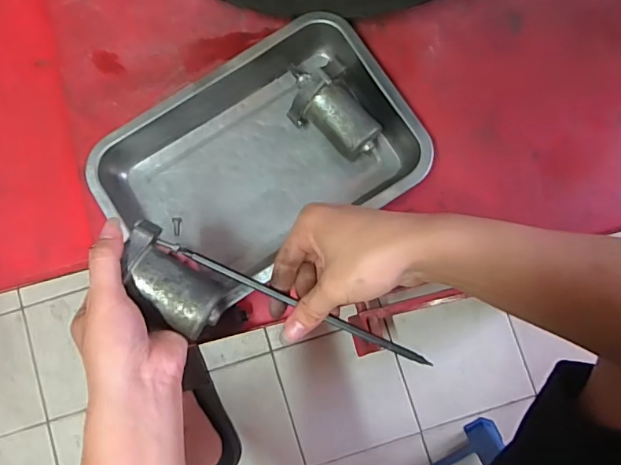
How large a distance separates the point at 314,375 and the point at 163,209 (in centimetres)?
42.0

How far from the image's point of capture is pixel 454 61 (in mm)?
536

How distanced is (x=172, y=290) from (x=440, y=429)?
59.5cm

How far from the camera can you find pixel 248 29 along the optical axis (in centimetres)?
54.5

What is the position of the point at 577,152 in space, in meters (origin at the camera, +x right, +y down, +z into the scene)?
(0.280, -0.084, 0.508)

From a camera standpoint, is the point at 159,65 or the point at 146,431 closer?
the point at 146,431

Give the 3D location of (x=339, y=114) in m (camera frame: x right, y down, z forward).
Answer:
(0.028, -0.115, 0.475)

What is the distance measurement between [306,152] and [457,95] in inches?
7.04

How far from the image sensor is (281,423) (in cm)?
80.4

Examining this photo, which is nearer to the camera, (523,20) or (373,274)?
(373,274)

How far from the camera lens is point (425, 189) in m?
0.518

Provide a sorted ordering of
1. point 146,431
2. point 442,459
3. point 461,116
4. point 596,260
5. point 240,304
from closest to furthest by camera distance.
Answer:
1. point 596,260
2. point 146,431
3. point 240,304
4. point 461,116
5. point 442,459

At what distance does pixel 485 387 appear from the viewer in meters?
0.782

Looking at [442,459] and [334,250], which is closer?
[334,250]

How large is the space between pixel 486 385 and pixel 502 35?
0.529m

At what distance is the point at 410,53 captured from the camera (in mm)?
537

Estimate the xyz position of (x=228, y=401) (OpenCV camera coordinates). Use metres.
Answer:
(-0.138, 0.284, 0.816)

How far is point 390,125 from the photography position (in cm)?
51.7

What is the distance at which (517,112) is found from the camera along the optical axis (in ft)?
1.724

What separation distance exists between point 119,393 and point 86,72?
383mm

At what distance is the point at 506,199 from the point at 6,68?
57.3 centimetres

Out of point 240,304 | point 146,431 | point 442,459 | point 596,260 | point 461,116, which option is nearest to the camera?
point 596,260

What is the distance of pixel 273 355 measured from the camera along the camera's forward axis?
820 mm
